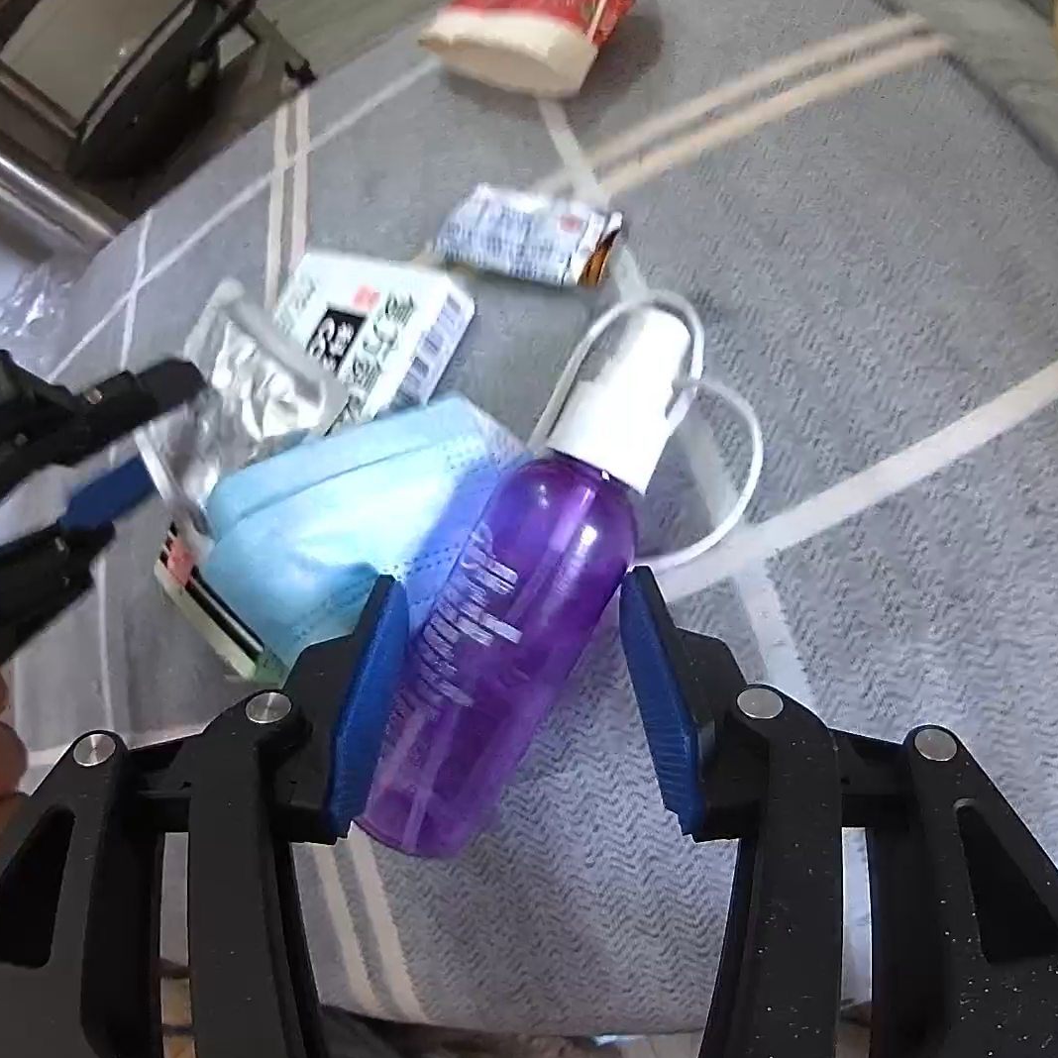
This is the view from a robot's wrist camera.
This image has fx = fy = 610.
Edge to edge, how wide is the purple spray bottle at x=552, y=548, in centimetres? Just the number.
2.9

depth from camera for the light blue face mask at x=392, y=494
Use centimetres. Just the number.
12.9

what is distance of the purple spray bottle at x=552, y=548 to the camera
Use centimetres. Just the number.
11.1

